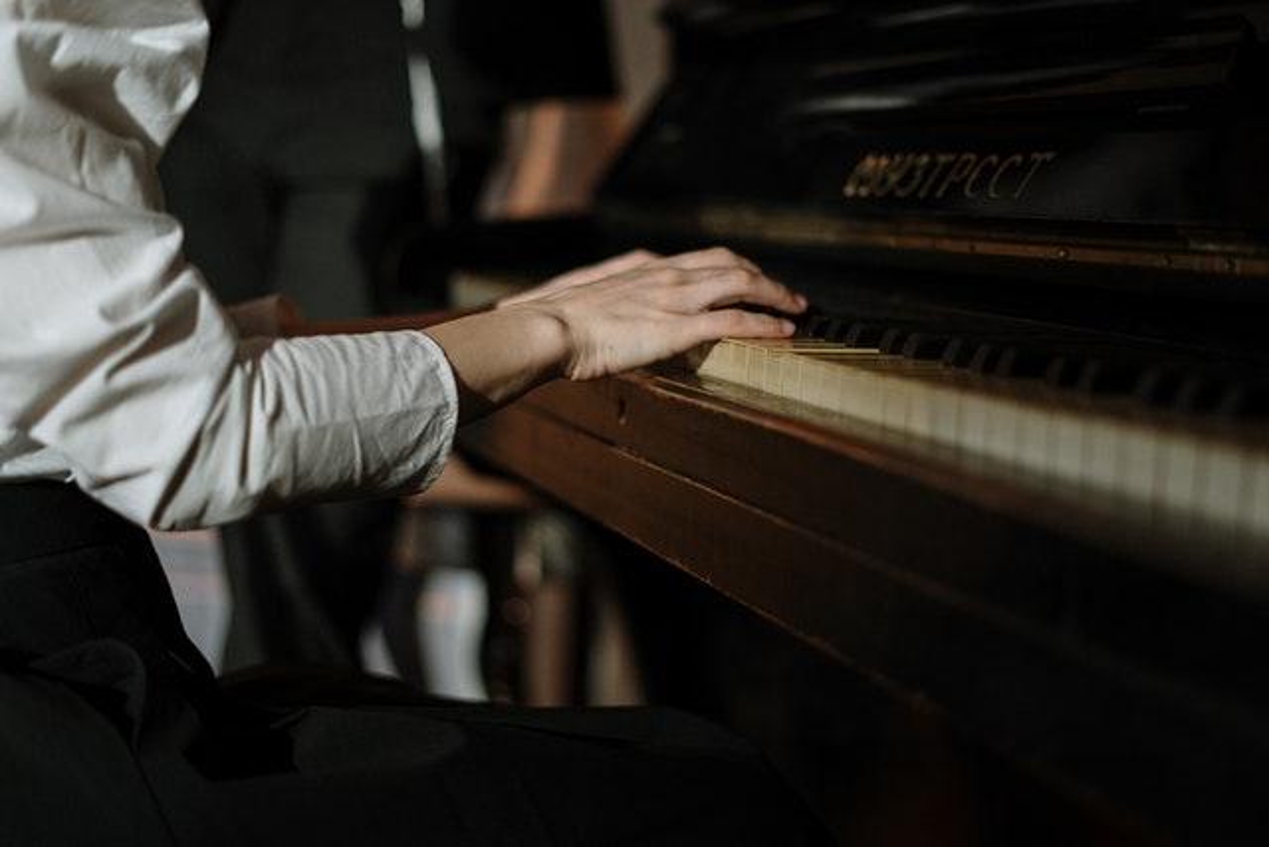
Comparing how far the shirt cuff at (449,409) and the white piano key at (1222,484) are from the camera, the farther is the shirt cuff.
